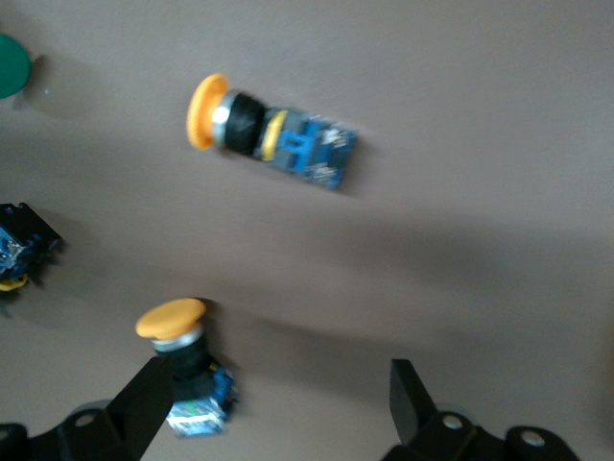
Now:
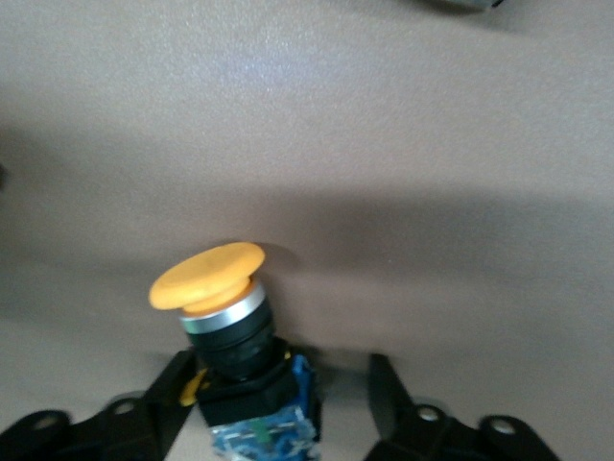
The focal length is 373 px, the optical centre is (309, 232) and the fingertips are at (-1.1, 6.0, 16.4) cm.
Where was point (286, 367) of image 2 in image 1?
[209, 374]
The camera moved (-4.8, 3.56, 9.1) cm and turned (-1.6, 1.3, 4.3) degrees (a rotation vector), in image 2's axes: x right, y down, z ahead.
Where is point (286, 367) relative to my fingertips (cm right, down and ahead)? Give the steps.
Match in image 1: (209, 374)
Lens distortion: small
Without the rotation = (209, 374) rotated by (1.6, -1.3, -4.3) degrees = (212, 370)
Shift in x = 212 - 286 = -74 px
Pixels from centre = 212 - 309 = -97 px
Depth = (focal length * move right - pixels from centre * move ahead) / shift = (373 * (-4.8) - (-97) * 9.1) / (-74) = (-1790.4 - (-882.7)) / (-74) = -907.7 / (-74) = 12.3 cm
Right of the camera = (x - centre x) * depth / focal length = (286 - 309) * 12.3 / 373 = -0.8 cm
Down from the camera = (y - centre y) * depth / focal length = (367 - 232) * 12.3 / 373 = 4.5 cm
From the fingertips = (right, down, depth) - fingertips = (-0.8, 4.5, 12.3) - (-1.1, 6.0, 16.4) = (0.3, -1.5, -4.1) cm
Between the fingers? no
